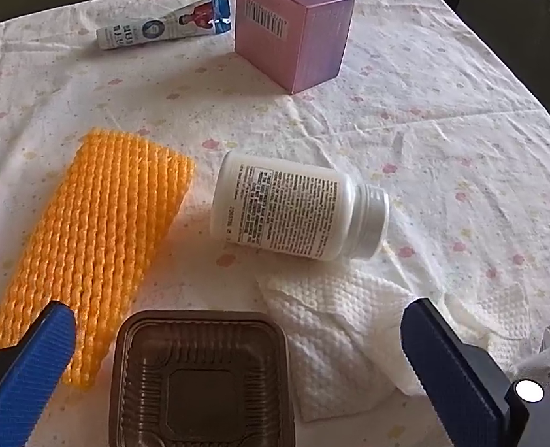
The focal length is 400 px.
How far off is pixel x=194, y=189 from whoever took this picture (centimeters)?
Measured from the camera, pixel x=194, y=189 is 23.5 centimeters away.
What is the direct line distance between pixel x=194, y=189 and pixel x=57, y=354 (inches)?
In the real scene, pixel x=194, y=189 and pixel x=57, y=354 are separated by 6.0 inches, point to point.
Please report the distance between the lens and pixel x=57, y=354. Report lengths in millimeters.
Along the camera's viewing axis, pixel x=57, y=354 is 93 millimeters out.
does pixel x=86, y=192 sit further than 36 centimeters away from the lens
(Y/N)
N
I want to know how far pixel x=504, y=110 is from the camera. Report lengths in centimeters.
The z-distance from the camera to pixel x=504, y=110 is 33.5 centimeters.
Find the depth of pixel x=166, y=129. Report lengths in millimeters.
Measured from the camera, pixel x=166, y=129 is 260 millimeters away.
